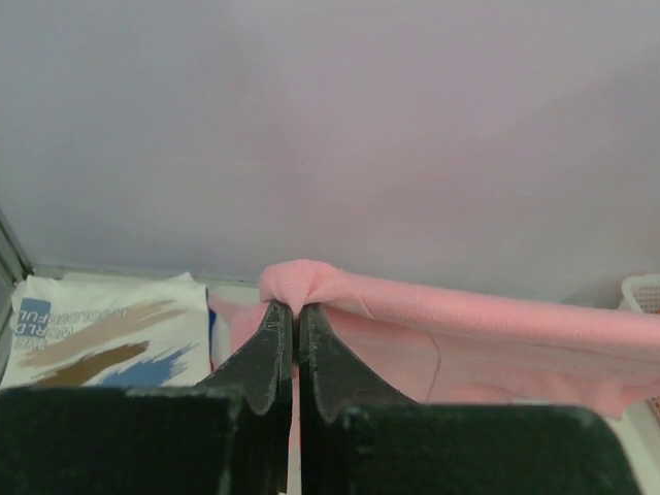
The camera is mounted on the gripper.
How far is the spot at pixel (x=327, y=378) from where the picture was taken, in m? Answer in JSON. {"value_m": 0.080}
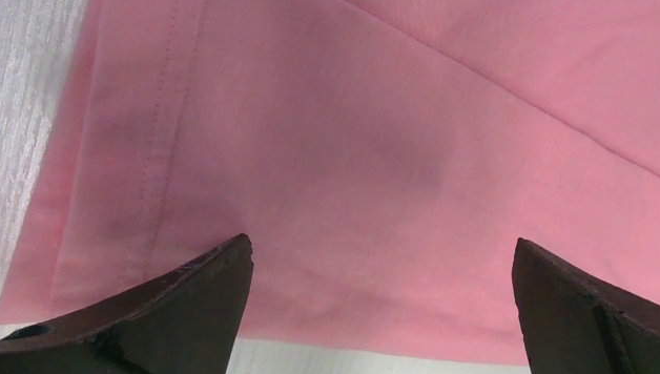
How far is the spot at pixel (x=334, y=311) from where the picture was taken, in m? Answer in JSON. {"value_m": 0.184}
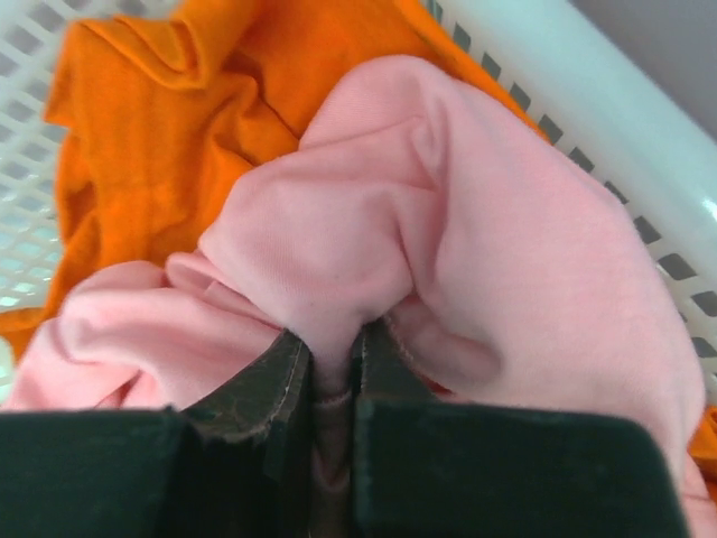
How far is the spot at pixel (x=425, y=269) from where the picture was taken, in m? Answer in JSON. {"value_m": 0.121}
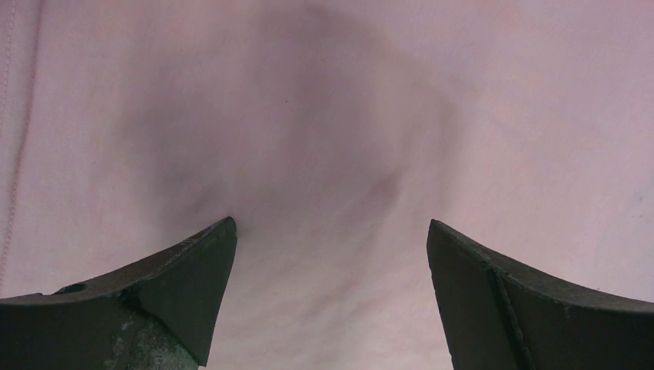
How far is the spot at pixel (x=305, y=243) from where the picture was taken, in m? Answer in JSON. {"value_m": 0.166}
